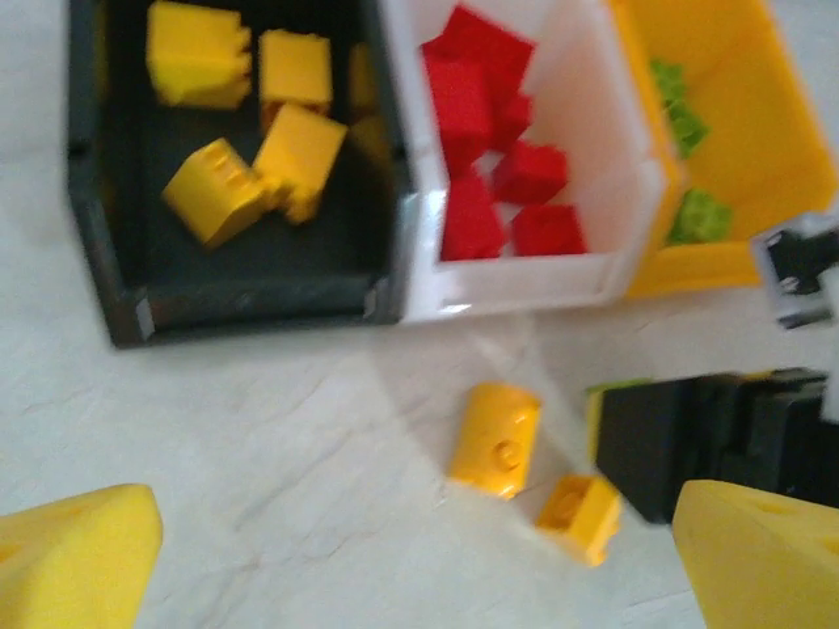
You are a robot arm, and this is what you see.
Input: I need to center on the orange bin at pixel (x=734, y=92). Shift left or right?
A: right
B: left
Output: A
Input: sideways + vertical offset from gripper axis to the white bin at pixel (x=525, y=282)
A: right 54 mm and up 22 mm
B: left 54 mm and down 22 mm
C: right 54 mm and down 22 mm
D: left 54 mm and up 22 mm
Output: C
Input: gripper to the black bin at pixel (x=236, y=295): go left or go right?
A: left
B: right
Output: A
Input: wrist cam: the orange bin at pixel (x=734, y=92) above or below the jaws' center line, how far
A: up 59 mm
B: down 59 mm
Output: A
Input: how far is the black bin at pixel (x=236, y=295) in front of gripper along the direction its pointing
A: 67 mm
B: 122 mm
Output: B
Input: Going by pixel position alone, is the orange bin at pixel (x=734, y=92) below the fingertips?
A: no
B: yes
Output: A
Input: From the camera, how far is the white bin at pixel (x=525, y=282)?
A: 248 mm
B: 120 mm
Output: A
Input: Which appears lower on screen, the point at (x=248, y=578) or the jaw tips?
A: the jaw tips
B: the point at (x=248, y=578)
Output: B
